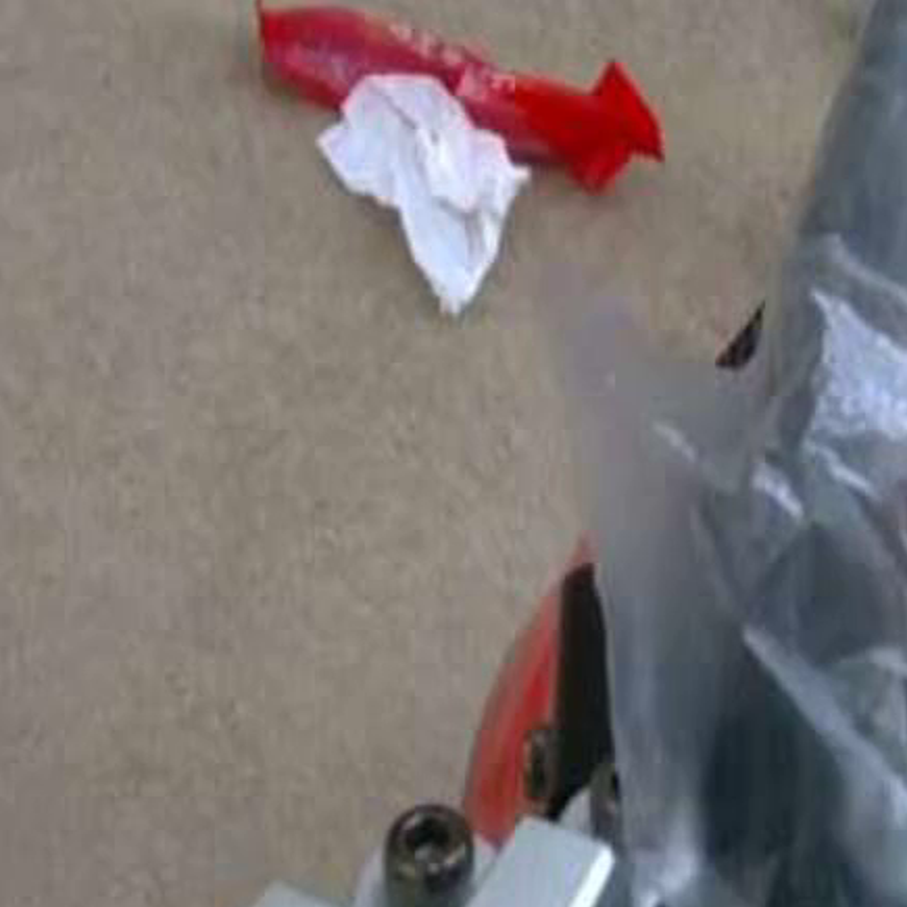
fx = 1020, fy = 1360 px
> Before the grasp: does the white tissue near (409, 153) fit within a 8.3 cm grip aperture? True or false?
True.
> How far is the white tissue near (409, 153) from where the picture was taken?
Approximately 56.0 cm.
